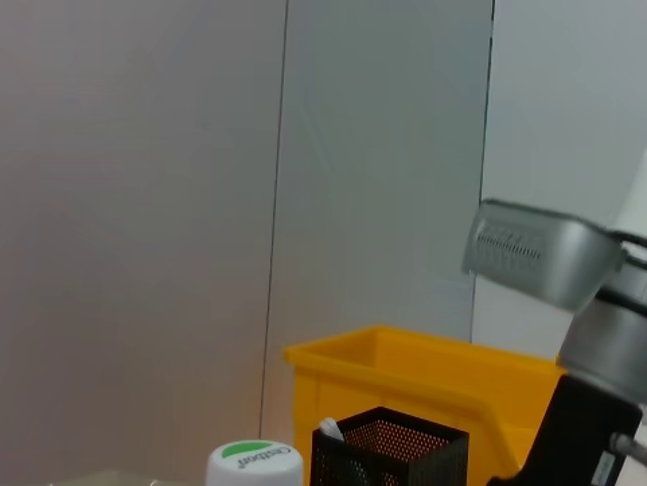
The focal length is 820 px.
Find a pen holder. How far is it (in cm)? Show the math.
Position in the image: (390, 459)
Edge pixels: (311, 450), (468, 450)
Apparent size = 468 − 311 = 157 px
Physical size ≈ 9.9 cm
Distance from the camera = focal length × physical size / apparent size = 820 × 9.9 / 157 = 51.7 cm
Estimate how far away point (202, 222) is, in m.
0.648
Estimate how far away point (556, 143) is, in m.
1.014
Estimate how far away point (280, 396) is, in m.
0.745
